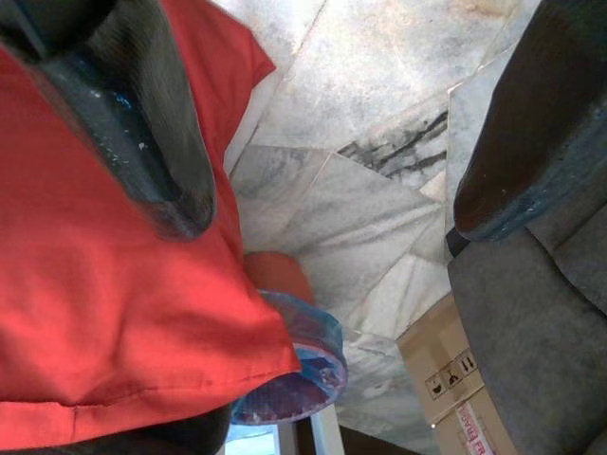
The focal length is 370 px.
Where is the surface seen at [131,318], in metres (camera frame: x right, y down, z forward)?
(-0.122, 0.060, 0.259)

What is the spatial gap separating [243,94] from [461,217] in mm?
506

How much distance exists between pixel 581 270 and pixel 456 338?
42.9 centimetres

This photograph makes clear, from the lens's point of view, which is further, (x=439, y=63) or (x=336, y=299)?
(x=336, y=299)

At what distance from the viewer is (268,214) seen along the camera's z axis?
765mm

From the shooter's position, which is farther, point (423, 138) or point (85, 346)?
point (423, 138)

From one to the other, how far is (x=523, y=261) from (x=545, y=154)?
662mm

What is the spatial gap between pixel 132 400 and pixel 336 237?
1.964ft

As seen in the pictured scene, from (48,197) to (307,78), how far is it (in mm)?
455

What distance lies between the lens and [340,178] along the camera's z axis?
0.730m

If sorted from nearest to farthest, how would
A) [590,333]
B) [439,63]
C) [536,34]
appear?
[536,34], [590,333], [439,63]

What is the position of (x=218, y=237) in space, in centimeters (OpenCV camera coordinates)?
(-7.5, 0.4, 31.7)

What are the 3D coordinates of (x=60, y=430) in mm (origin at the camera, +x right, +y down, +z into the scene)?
(-155, 125, 232)

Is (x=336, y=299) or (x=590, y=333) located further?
(x=336, y=299)

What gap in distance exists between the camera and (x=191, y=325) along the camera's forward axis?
288 mm

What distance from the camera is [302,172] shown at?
711mm

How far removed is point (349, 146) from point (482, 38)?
27.3 centimetres

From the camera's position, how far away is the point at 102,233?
0.256m

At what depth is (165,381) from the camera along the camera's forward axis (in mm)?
277

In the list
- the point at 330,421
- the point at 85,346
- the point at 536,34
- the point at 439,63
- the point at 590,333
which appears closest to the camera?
the point at 536,34

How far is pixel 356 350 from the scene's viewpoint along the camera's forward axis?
1096 millimetres

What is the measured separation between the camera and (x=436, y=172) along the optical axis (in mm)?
745

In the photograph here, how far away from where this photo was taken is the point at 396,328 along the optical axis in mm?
1054
